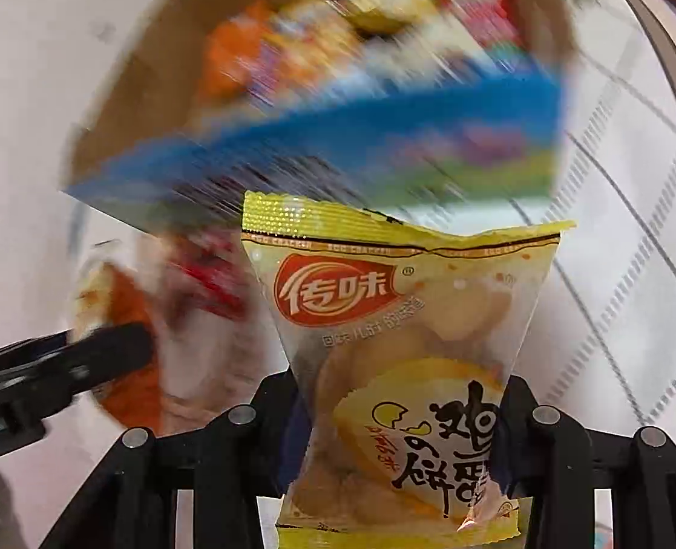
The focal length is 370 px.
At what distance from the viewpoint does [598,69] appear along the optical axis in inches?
6.98

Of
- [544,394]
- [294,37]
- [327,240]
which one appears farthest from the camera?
[294,37]

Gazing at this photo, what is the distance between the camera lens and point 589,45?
0.605ft

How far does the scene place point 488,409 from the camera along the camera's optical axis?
77 mm

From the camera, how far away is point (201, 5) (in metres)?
0.283

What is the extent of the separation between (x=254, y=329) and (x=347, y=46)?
0.210m

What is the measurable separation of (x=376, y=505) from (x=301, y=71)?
25.7 cm

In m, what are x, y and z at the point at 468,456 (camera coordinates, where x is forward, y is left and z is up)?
(0.080, -0.030, -0.045)

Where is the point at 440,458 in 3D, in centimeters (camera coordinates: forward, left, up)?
(8.1, -2.3, -4.6)

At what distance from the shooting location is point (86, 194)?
23.3 cm

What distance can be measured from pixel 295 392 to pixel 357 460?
2.4 centimetres

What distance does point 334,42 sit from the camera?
0.230 metres

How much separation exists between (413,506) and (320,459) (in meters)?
0.028

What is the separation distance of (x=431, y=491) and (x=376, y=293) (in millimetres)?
56

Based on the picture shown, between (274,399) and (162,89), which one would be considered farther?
(162,89)

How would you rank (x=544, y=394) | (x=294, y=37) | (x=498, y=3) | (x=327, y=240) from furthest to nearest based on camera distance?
(x=294, y=37) → (x=498, y=3) → (x=544, y=394) → (x=327, y=240)

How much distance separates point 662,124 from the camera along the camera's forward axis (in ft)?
0.473

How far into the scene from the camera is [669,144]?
140 mm

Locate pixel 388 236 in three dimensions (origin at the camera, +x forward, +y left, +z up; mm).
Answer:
(74, -10, 8)

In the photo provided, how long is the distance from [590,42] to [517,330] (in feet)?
0.828

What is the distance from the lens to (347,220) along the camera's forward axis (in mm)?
75

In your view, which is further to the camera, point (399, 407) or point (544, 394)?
point (544, 394)

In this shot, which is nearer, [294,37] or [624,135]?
[624,135]
